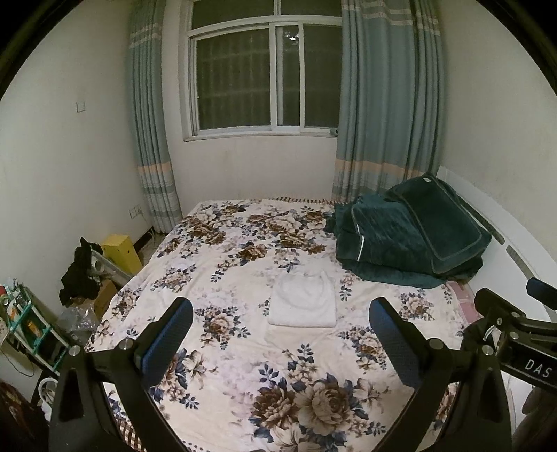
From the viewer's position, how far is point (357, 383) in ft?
1.76

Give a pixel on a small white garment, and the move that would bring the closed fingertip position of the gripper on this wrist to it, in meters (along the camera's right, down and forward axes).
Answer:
(302, 302), offset (0.087, 0.232, 0.686)

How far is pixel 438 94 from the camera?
1058 mm

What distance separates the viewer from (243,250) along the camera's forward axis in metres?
1.08

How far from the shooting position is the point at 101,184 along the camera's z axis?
1336mm

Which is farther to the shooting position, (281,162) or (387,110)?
(281,162)

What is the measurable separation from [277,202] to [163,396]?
4.454 ft

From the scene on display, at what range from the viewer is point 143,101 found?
135.2 cm

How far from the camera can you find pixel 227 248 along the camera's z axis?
1.10 metres

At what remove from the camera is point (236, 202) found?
1588 millimetres

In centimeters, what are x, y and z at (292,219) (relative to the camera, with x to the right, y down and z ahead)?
(7.3, -9.6, 133.2)

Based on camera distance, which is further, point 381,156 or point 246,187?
point 246,187

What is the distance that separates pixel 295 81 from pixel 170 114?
3.910 feet

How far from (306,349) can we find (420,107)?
1.74 meters

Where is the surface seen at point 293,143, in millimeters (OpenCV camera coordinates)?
(102, -730, 1593)

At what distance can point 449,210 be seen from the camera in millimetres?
888

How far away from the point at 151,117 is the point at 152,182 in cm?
64.6

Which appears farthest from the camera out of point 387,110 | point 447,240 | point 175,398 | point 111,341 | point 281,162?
point 281,162

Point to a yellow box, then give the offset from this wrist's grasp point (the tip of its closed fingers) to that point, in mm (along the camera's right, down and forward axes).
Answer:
[120,252], offset (-1318, 107, 1260)

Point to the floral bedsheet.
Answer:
(243, 365)
